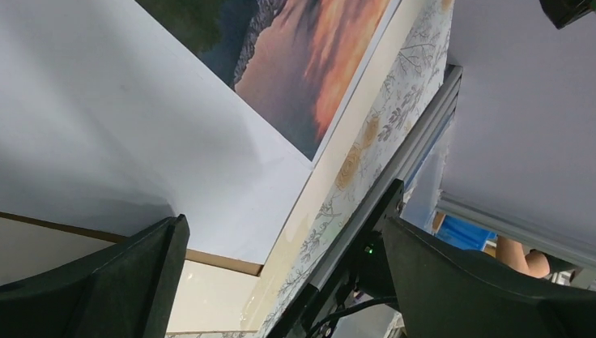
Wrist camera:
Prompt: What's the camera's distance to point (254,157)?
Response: 18.2 centimeters

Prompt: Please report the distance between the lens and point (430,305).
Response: 10.1 centimeters

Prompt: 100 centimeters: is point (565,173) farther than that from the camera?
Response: No

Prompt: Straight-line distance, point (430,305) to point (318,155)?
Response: 14.8 centimeters

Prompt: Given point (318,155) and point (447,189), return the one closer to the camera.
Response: Point (318,155)

